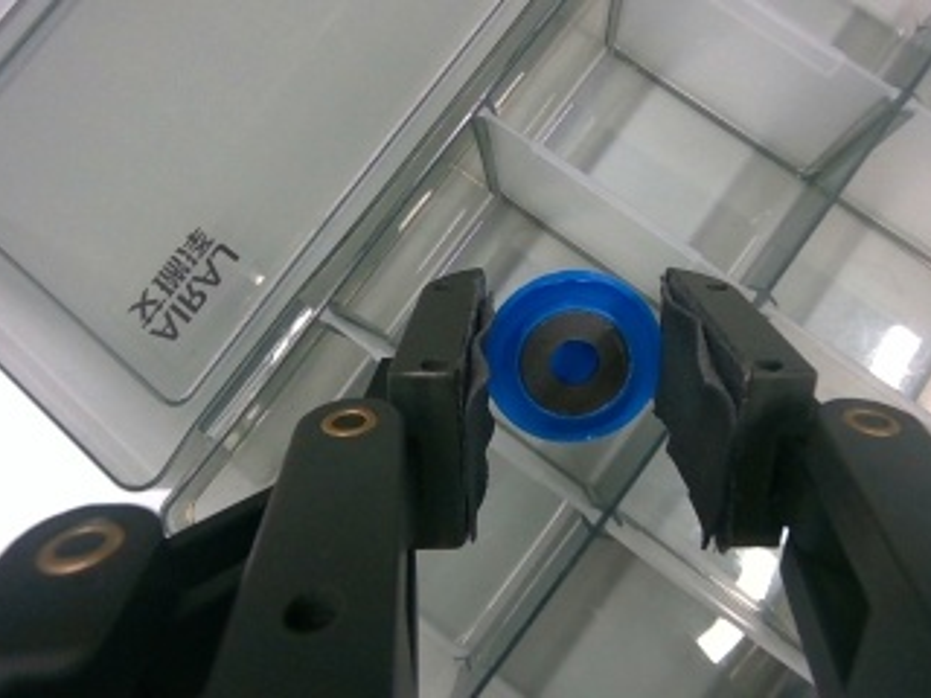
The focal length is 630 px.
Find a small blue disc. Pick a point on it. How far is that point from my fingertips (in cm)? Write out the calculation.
Where the fingertips would meet: at (589, 360), depth ≈ 11.2 cm
Small blue disc: at (571, 347), depth ≈ 9.6 cm
Forward = object depth - fingertip depth = 9.6 - 11.2 = -1.6 cm
Right of the fingertips ≈ -0.4 cm
Down from the fingertips ≈ -0.2 cm
Straight-line distance = √(forward² + right² + down²) = √((-1.6)² + (-0.4)² + (-0.2)²) = 1.7 cm
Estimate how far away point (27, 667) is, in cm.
4.2
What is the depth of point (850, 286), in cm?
15.6
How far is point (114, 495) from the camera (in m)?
0.15
